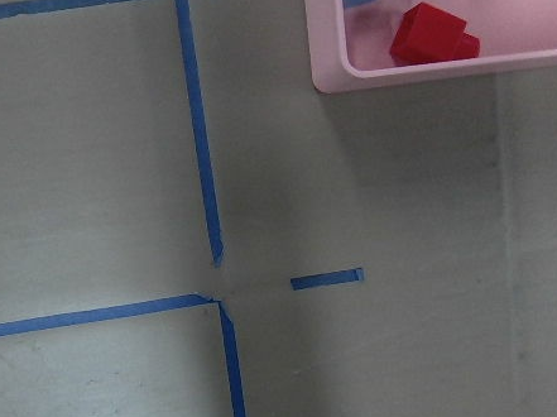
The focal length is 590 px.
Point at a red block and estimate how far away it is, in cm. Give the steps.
Location: (431, 37)
Edges: (395, 33), (469, 33)
Apparent size = 469 − 395 = 74 px
Actual size ≈ 5.3 cm
Depth = focal length × actual size ÷ apparent size = 590 × 5.3 ÷ 74 = 42.3 cm
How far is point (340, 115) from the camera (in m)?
0.47
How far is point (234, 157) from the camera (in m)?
0.47
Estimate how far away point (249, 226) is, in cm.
47.5
